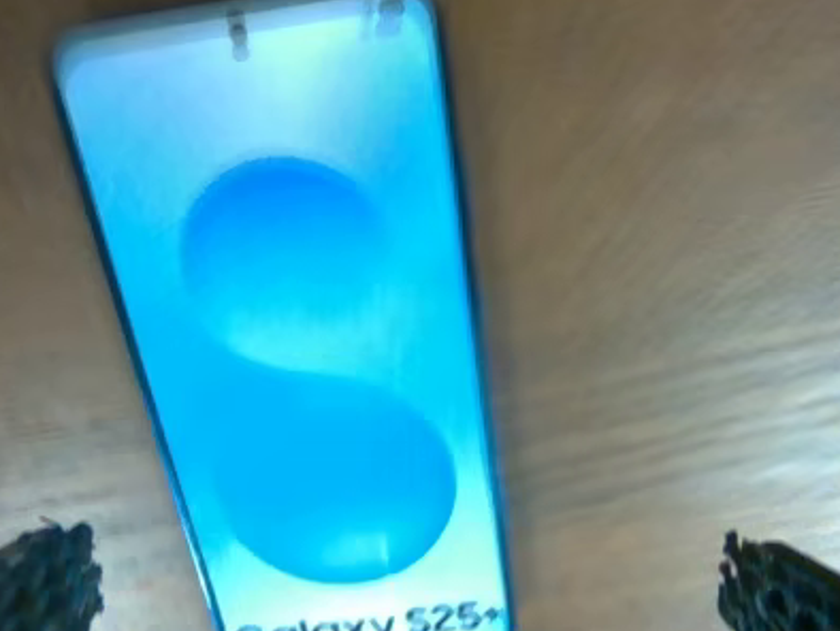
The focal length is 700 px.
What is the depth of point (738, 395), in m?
0.17
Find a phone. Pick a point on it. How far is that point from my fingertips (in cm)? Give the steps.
Where the fingertips would meet: at (418, 572), depth ≈ 9.5 cm
Phone: at (256, 105), depth ≈ 13.4 cm
Ahead = object depth − fingertip depth = 13.4 − 9.5 = 3.9 cm
Right of the fingertips ≈ -3.2 cm
Down from the fingertips ≈ -7.7 cm
Straight-line distance = √(ahead² + right² + down²) = √(3.9² + (-3.2)² + (-7.7)²) = 9.2 cm
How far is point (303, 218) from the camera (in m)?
0.14
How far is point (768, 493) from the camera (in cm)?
17.7
